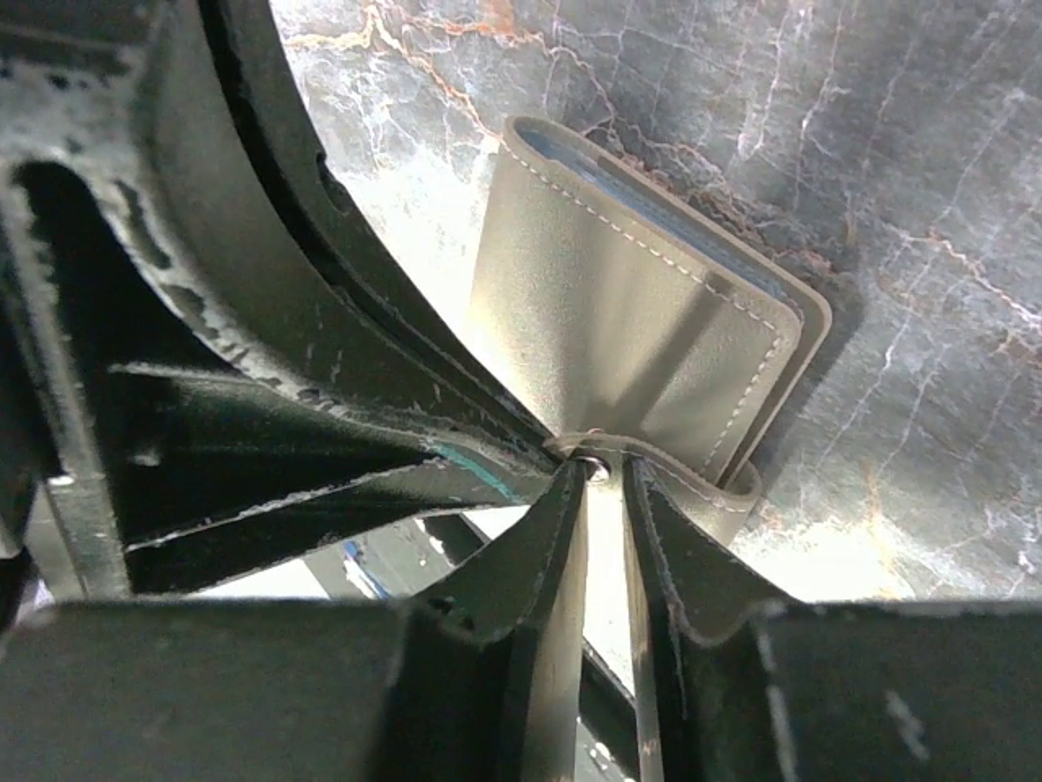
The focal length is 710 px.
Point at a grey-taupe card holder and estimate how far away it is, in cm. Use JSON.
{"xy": [647, 333], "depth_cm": 13.1}
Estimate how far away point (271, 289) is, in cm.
7.2
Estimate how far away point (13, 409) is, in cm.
6.1
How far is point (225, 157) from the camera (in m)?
0.063
